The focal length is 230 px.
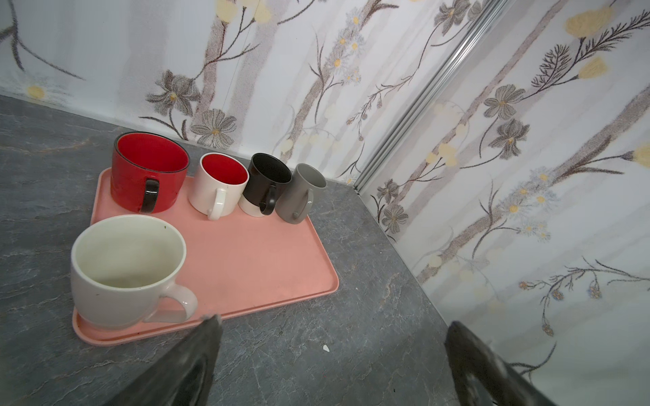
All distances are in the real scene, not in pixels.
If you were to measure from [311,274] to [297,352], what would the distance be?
5.61 inches

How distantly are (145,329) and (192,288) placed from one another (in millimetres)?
64

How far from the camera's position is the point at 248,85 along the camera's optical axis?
557 millimetres

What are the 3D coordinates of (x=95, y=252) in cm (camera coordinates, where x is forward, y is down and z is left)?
(21.3, 4.6, 22.3)

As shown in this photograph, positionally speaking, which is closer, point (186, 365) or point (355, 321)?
point (186, 365)

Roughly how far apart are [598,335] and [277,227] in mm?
745

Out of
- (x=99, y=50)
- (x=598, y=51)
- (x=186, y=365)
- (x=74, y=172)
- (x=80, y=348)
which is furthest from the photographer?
(x=598, y=51)

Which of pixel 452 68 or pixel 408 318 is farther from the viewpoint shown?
pixel 452 68

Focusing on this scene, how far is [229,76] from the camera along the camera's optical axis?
525 mm

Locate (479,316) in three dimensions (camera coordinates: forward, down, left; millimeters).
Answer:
(658, 316, -426)

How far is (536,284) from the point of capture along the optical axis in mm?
581

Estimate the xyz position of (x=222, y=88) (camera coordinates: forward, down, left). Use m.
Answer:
(0.534, -0.247, 0.260)

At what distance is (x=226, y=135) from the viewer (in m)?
0.609

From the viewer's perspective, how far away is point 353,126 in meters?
0.803

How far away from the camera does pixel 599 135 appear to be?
53.1 cm

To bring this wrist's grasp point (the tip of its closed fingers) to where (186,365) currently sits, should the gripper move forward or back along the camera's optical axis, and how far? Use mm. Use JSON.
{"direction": "back", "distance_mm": 22}

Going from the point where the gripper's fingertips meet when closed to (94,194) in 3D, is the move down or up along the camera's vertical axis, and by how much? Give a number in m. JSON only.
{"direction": "up", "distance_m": 0.059}

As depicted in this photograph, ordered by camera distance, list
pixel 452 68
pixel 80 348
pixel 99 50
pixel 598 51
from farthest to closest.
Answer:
pixel 452 68, pixel 598 51, pixel 99 50, pixel 80 348

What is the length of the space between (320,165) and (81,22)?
0.616 meters

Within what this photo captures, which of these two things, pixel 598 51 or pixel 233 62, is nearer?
pixel 233 62

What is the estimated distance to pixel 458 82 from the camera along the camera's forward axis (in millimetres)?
766

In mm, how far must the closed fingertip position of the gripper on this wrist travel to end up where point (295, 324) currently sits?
315

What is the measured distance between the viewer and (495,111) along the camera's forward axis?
0.681 meters

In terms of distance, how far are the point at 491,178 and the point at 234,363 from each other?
75.2 cm

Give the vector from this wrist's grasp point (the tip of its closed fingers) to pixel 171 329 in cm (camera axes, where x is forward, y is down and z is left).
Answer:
(17.3, 9.1, 19.0)

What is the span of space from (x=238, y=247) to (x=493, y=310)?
0.694m

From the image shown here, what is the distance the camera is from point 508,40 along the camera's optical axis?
2.223 feet
